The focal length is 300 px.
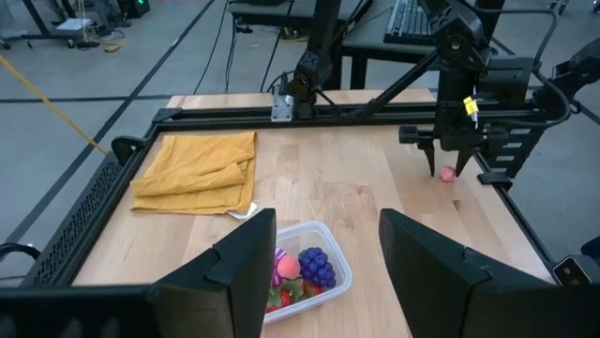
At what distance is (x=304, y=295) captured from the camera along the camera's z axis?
0.415 meters

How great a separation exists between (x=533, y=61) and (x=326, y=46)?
1.191ft

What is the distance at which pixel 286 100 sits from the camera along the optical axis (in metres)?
0.788

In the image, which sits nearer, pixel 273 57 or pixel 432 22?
pixel 432 22

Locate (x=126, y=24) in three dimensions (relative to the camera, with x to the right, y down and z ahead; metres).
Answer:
(-2.481, -2.071, 4.228)

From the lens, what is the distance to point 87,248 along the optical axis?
0.496 m

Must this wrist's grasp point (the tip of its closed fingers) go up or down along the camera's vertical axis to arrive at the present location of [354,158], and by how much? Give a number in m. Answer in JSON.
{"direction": "up", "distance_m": 0.049}

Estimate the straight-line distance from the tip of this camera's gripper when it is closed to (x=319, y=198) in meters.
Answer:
0.470

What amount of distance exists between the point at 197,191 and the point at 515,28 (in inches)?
176.69

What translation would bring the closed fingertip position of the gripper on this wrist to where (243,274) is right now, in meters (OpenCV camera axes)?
(-0.023, 0.003, -0.043)

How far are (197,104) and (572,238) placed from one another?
6.164ft

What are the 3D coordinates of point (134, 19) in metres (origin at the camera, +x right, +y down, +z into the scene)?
(-2.474, -2.252, 4.429)

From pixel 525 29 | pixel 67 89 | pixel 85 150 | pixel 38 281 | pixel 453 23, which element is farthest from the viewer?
pixel 525 29

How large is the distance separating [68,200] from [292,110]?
5.764 ft

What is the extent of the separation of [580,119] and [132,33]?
4906 mm

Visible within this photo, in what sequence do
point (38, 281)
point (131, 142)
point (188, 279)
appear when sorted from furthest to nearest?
point (131, 142) > point (38, 281) > point (188, 279)

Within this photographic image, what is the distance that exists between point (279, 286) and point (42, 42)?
4971 millimetres

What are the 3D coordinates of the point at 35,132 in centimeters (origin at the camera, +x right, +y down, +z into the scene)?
(-208.2, -30.6, 233.9)

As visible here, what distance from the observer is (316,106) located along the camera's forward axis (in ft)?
2.547

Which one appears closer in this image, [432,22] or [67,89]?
[432,22]

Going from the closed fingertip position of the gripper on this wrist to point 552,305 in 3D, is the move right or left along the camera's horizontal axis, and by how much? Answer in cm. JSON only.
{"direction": "right", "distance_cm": 2.4}

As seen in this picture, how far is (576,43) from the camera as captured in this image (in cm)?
323.4

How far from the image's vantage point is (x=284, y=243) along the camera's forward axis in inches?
18.48

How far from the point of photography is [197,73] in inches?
119.49

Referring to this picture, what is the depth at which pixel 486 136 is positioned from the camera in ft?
1.710

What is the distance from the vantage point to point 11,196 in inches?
72.29
